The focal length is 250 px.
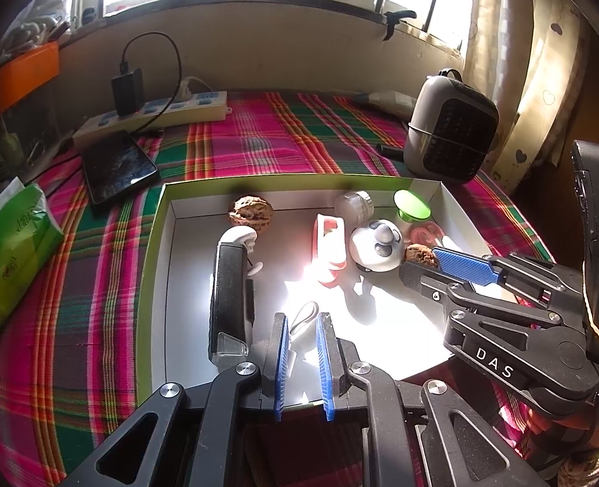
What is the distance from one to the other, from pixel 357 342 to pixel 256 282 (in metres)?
0.072

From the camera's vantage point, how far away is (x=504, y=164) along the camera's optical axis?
0.623 metres

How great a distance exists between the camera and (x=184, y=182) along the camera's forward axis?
0.157 meters

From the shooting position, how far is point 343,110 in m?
0.400

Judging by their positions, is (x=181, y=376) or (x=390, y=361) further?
(x=390, y=361)

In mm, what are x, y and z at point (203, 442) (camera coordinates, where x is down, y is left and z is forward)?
(49, 24, 43)

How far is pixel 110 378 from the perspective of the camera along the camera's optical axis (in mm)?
98

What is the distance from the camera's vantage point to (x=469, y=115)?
0.666ft

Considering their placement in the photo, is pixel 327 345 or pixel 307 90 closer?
pixel 327 345

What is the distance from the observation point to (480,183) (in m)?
0.323

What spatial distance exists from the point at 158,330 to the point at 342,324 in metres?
0.107

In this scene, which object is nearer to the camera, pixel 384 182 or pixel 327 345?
pixel 327 345

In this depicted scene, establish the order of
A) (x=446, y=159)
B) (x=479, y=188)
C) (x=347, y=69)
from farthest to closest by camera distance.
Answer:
(x=347, y=69), (x=479, y=188), (x=446, y=159)

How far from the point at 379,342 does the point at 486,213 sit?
0.845 ft

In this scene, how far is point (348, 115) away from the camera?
0.381m

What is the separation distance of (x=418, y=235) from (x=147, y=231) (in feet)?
0.709

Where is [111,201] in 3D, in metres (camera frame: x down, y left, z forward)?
(-0.041, 0.174, 0.179)

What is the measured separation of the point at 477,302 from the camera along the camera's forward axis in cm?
9.6

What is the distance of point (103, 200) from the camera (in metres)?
0.173

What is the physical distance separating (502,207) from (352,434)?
37.9 centimetres

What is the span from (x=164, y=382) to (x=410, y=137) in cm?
31.9

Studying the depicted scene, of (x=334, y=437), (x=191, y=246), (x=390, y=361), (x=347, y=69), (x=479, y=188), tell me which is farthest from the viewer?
(x=347, y=69)

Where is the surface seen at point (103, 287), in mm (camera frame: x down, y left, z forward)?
(29, 140, 133)
